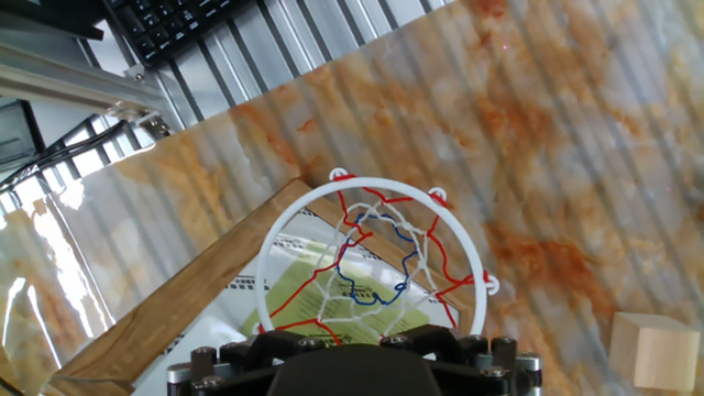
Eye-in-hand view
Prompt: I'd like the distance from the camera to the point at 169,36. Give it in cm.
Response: 55.0 centimetres.

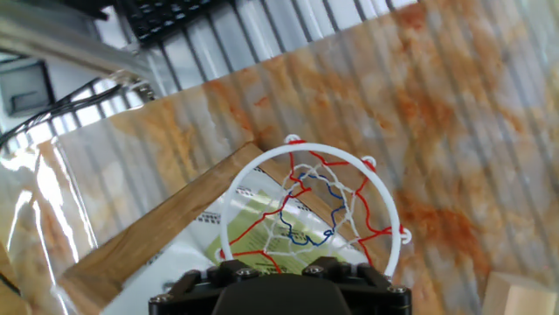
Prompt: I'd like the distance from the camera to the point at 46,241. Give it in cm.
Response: 60.3 centimetres.

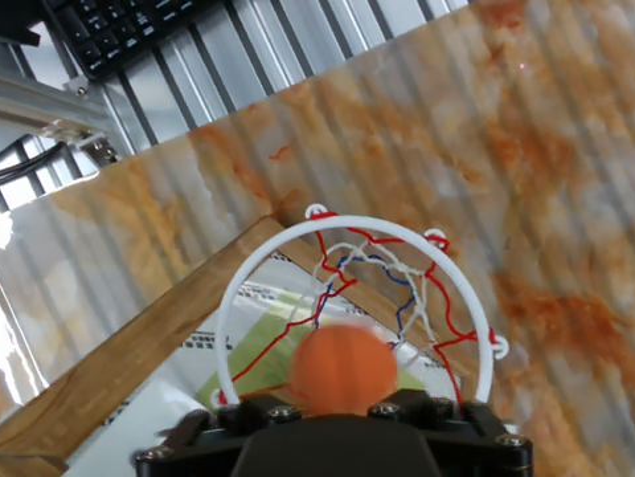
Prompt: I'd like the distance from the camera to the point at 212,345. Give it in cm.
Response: 39.5 centimetres.

